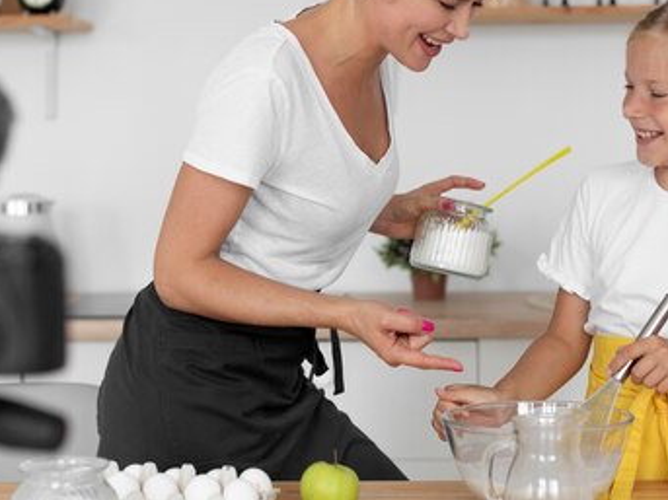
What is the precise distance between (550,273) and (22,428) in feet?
5.45

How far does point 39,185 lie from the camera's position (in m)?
3.62

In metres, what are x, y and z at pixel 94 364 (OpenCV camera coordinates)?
(-0.51, 0.25, 3.12)

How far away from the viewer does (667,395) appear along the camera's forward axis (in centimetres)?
176

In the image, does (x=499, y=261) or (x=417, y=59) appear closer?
(x=417, y=59)

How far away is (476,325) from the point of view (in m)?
2.97

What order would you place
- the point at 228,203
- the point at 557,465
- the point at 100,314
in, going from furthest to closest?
the point at 100,314
the point at 228,203
the point at 557,465

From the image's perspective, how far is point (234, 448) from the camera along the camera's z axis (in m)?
1.94

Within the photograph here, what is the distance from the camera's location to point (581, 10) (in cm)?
329

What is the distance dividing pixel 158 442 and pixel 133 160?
5.70ft

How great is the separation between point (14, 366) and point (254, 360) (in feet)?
4.80

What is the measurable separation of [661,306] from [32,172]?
2.26 m

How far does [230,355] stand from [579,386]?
137 centimetres

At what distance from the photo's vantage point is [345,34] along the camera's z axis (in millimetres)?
1919

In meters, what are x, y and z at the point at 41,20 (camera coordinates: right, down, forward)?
(-0.68, -0.53, 3.35)

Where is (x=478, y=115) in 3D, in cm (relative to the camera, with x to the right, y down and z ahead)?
(35, -33, 353)

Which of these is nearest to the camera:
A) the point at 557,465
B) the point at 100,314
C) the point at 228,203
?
the point at 557,465

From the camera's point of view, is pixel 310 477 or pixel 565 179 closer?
pixel 310 477

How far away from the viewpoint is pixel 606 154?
350 cm

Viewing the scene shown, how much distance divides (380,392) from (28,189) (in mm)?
1098

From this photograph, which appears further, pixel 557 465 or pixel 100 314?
pixel 100 314

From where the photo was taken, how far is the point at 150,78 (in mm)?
3584

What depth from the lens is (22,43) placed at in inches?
142
